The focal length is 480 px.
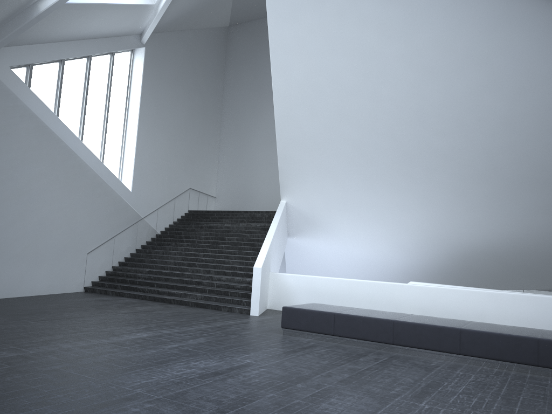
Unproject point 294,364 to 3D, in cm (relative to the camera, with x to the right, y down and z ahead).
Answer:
(27, 233, 706)

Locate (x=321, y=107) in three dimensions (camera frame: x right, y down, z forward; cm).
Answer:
(133, -291, 1400)

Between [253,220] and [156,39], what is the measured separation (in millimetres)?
8615

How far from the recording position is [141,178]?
19.2 metres

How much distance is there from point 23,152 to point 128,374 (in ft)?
31.6

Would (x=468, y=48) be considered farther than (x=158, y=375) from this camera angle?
Yes

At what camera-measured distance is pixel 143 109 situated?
19.2 m

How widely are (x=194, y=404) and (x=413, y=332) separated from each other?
4.76m

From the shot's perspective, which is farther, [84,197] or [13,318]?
[84,197]

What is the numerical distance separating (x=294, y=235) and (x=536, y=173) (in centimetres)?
1015

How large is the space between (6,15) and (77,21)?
3.63 meters

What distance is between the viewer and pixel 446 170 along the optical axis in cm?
1309

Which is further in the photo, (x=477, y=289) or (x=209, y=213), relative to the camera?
(x=209, y=213)

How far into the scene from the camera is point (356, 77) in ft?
41.2

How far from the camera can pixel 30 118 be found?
13445 mm

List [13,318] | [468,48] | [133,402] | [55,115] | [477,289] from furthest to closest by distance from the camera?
1. [55,115]
2. [477,289]
3. [468,48]
4. [13,318]
5. [133,402]

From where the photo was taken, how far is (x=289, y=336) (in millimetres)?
9543

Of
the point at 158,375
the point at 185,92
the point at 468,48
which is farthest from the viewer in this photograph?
the point at 185,92

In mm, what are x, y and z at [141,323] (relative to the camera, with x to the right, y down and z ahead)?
(-2803, 2433, 9964)

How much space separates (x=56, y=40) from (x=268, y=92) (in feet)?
43.7

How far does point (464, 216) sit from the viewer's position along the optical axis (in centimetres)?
1391

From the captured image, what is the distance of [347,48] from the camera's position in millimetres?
12089

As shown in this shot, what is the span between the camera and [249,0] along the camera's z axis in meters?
22.6
